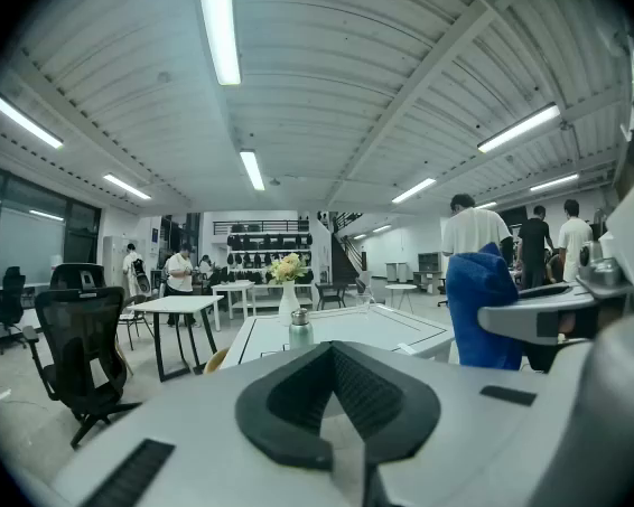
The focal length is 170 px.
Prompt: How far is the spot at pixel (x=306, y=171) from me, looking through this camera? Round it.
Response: 3.0 metres

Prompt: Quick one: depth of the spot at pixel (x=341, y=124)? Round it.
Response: 1.9 metres

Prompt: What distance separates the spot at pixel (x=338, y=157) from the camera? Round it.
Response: 2.6 metres

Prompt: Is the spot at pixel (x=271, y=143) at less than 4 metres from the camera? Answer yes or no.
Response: Yes

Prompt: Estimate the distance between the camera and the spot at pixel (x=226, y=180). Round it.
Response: 3.1 metres

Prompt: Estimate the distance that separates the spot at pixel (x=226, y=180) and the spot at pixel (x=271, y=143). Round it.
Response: 1.4 metres

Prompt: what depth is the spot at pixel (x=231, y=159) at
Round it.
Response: 2.4 metres

